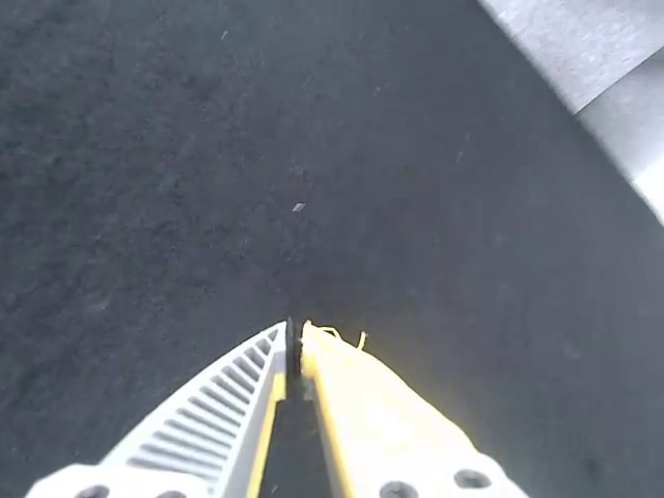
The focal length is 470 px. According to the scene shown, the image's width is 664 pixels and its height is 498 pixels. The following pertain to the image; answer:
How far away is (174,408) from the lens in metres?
0.09

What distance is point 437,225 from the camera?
252 millimetres

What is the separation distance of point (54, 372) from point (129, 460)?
0.274ft

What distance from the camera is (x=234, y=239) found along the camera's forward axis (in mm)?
187

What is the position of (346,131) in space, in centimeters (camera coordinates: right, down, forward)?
(1.2, -5.6, 23.2)

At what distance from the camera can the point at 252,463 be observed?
0.09 meters

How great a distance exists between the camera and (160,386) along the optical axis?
0.524 feet

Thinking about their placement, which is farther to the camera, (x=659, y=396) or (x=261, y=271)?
(x=659, y=396)

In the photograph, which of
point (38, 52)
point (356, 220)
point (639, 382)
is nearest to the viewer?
point (38, 52)

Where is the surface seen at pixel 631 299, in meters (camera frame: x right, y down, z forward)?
(0.227, 0.040, 0.346)

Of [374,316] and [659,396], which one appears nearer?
[374,316]

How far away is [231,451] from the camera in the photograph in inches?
3.19

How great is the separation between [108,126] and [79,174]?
22mm

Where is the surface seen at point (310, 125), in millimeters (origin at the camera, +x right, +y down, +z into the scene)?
(-5, -56, 221)

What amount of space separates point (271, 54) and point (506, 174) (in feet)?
0.55

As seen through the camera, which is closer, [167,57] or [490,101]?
[167,57]

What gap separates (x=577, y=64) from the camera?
0.36 m

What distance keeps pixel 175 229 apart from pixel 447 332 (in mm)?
143

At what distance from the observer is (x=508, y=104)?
0.32m

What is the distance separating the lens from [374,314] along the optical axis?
216 millimetres

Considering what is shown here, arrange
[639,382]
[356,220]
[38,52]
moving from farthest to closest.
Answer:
[639,382], [356,220], [38,52]

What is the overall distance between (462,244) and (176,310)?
0.16 metres

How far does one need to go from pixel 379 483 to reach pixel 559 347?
0.25 metres
